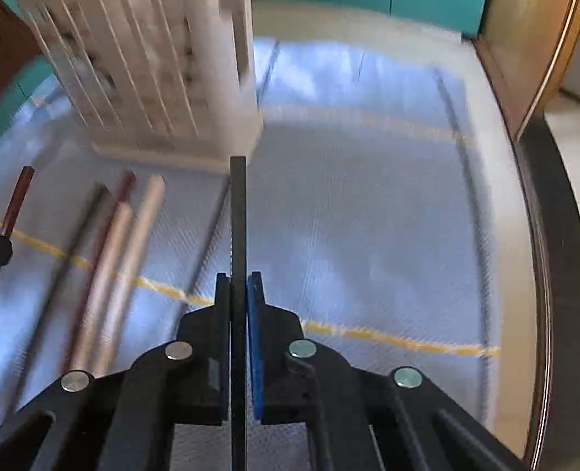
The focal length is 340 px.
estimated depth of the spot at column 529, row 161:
85.5 cm
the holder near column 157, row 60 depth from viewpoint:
15.8 cm
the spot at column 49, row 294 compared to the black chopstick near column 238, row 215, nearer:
the black chopstick near column 238, row 215
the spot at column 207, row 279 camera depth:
18.7 cm
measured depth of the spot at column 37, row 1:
12.1 cm
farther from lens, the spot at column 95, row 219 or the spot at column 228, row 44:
the spot at column 95, row 219
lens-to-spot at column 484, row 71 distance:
112.6 cm
